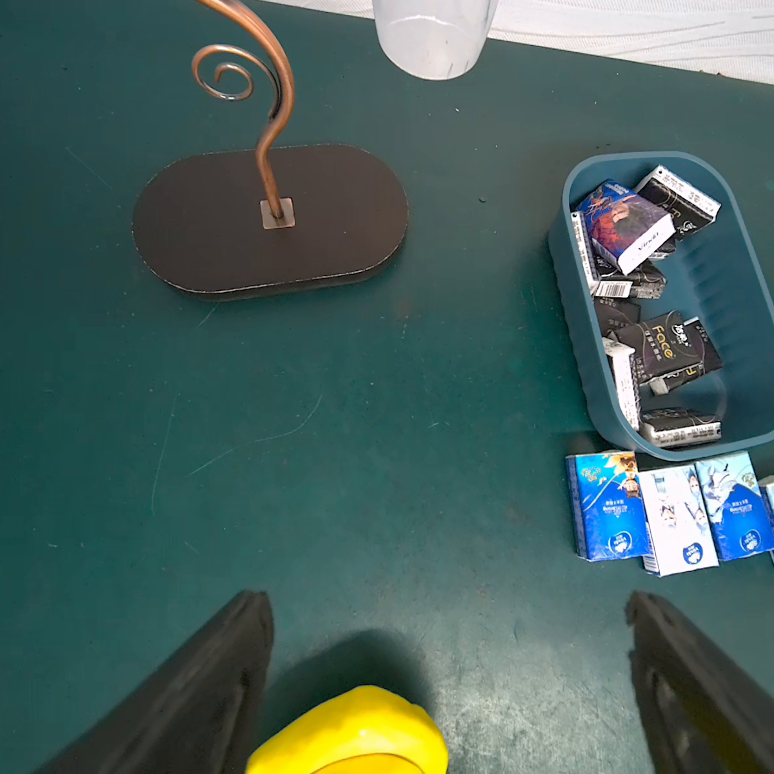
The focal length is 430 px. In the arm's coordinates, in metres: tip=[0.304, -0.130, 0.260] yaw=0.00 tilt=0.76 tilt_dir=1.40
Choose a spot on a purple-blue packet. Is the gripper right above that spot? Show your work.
Purple-blue packet: pixel (625, 226)
Spot straight below the gripper: (400, 542)
Error right in the picture ≈ 0.164 m
Error up in the picture ≈ 0.219 m
Picture right, in the arm's axes = (cos(yaw), sin(yaw)) = (cos(0.00), sin(0.00)) = (1.000, 0.000)
Picture up, in the arm's axes = (-sin(yaw), cos(yaw)) = (0.000, 1.000)
Move = error right · picture right + error up · picture up = 0.164 · (1.000, 0.000) + 0.219 · (0.000, 1.000) = (0.164, 0.219) m
Goal = tip + move = (0.304, -0.130) + (0.164, 0.219) = (0.468, 0.089) m
Distance to move = √(0.164² + 0.219²) = 0.274 m
Lined up (within 0.02 m)? 0.274 ≥ 0.02, so no
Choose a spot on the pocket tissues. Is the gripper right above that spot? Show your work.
Pocket tissues: pixel (666, 348)
Spot straight below the gripper: (400, 542)
Error right in the picture ≈ 0.204 m
Error up in the picture ≈ 0.137 m
Picture right, in the arm's axes = (cos(yaw), sin(yaw)) = (cos(0.00), sin(0.00)) = (1.000, 0.000)
Picture up, in the arm's axes = (-sin(yaw), cos(yaw)) = (0.000, 1.000)
Move = error right · picture right + error up · picture up = 0.204 · (1.000, 0.000) + 0.137 · (0.000, 1.000) = (0.204, 0.137) m
Goal = tip + move = (0.304, -0.130) + (0.204, 0.137) = (0.508, 0.007) m
Distance to move = √(0.204² + 0.137²) = 0.246 m
Lined up (within 0.02 m)? 0.246 ≥ 0.02, so no
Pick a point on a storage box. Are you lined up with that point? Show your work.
Storage box: pixel (742, 320)
Spot straight below the gripper: (400, 542)
Error right in the picture ≈ 0.278 m
Error up in the picture ≈ 0.164 m
Picture right, in the arm's axes = (cos(yaw), sin(yaw)) = (cos(0.00), sin(0.00)) = (1.000, 0.000)
Picture up, in the arm's axes = (-sin(yaw), cos(yaw)) = (0.000, 1.000)
Move = error right · picture right + error up · picture up = 0.278 · (1.000, 0.000) + 0.164 · (0.000, 1.000) = (0.278, 0.164) m
Goal = tip + move = (0.304, -0.130) + (0.278, 0.164) = (0.582, 0.034) m
Distance to move = √(0.278² + 0.164²) = 0.323 m
Lined up (within 0.02 m)? 0.323 ≥ 0.02, so no
